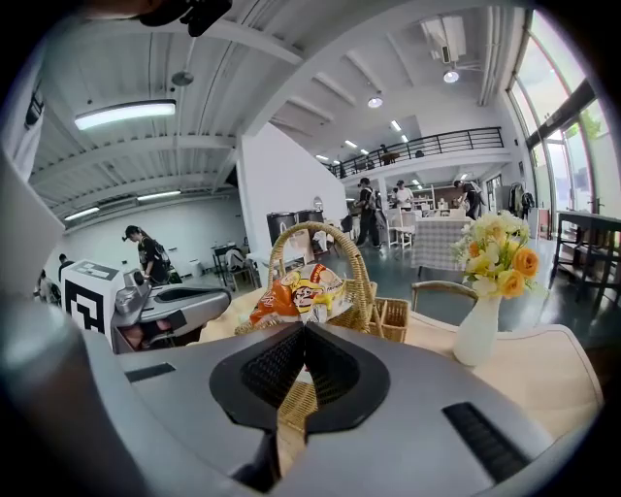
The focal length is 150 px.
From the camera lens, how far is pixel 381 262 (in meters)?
2.314

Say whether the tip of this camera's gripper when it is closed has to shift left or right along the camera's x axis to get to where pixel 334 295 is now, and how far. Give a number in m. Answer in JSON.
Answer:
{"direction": "right", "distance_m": 0.030}

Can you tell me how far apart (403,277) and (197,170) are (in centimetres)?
466.8

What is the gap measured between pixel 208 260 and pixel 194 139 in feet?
11.788

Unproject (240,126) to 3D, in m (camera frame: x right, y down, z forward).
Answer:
(-1.068, -1.962, 1.802)

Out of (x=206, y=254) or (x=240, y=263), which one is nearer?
(x=240, y=263)

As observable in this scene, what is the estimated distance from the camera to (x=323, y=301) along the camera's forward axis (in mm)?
119

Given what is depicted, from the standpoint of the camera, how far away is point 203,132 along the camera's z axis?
169.4 cm

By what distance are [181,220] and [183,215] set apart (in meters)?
0.190

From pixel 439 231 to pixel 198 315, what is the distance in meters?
1.816

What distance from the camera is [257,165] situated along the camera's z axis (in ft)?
6.845

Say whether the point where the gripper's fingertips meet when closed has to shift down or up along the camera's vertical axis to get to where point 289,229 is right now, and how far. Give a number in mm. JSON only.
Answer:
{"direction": "up", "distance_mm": 83}

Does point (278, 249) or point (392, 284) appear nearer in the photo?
point (278, 249)

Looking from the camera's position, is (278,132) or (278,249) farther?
(278,132)

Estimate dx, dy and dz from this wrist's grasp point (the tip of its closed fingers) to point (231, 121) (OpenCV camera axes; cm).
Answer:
(-116.5, -203.5, 157.6)

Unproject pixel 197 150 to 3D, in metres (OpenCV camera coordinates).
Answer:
(-2.111, -1.911, 2.107)

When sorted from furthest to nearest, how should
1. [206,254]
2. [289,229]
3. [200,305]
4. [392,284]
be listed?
[206,254]
[392,284]
[289,229]
[200,305]

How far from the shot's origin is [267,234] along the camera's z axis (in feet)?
7.479

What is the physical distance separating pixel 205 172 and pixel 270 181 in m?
2.080

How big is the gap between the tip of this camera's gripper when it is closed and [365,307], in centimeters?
9.2

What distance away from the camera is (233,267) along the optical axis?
2.611 meters

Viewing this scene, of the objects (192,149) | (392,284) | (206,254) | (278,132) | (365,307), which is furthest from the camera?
(206,254)

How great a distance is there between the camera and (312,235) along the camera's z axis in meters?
2.895

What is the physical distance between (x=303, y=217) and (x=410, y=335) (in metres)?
2.870

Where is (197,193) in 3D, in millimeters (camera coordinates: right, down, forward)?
(-3453, -1786, 3822)

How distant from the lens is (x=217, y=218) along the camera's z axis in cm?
431.5

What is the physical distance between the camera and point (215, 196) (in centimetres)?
414.3
